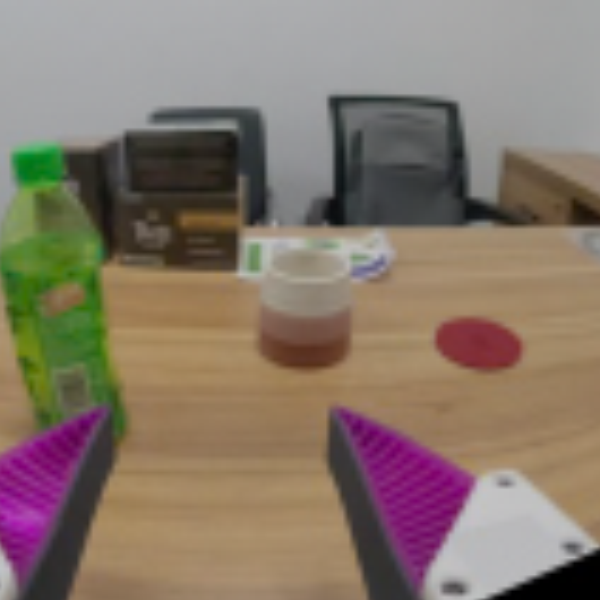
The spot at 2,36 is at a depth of 142.8 centimetres.
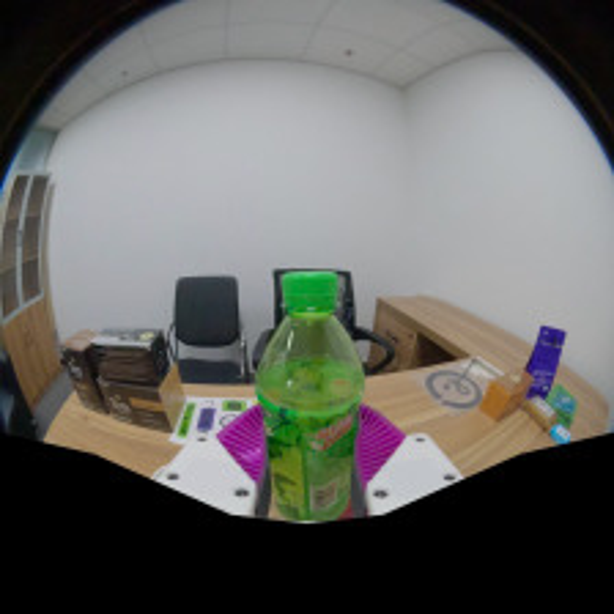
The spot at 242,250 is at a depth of 145.2 centimetres.
